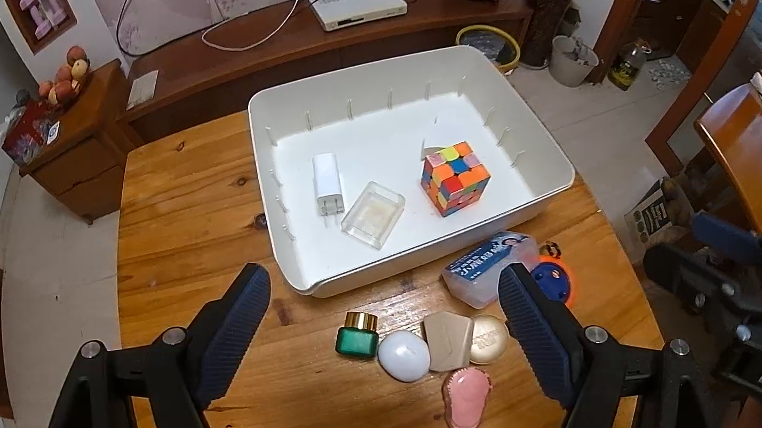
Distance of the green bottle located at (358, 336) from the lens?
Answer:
10.6 inches
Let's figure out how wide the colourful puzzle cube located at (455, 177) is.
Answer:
2.7 inches
